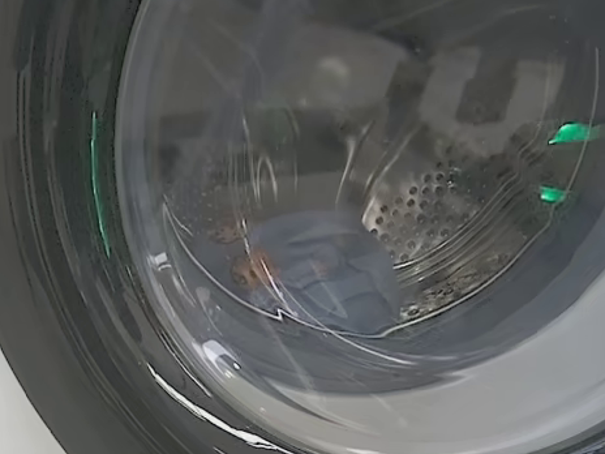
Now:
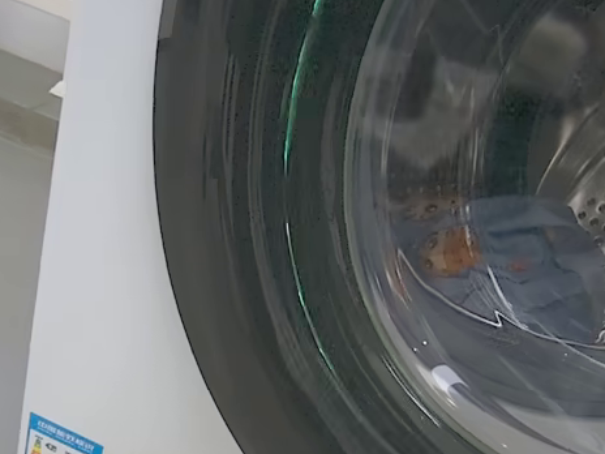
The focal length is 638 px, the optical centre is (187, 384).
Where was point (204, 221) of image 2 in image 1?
[10, 262]
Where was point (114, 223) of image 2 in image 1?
out of view
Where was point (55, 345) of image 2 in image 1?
out of view
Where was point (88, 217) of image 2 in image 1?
out of view
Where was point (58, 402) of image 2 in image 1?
out of view
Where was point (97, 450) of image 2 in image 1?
out of view
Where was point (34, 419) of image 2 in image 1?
out of view
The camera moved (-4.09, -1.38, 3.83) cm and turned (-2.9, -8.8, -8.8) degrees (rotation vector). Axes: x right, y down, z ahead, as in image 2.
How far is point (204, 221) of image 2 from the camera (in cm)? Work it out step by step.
Match in image 1: (10, 262)
Lens distortion: small
With the camera's turn undone = (10, 262) rotated by (2.9, 8.8, 8.8) degrees = (133, 214)
Parallax in x = 133 - 204 = -71 px
Pixels from centre = 133 - 187 = -54 px
Depth = (focal length × move right - pixels from centre × move ahead) / parallax = (638 × (-4.09) - (-54) × 3.83) / (-71) = (-2609.42 - (-206.82)) / (-71) = -2402.6 / (-71) = 33.8 cm
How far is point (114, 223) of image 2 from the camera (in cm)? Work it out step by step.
Match in image 1: out of view, so can't triangulate
Depth by eye ≈ 38.3 cm
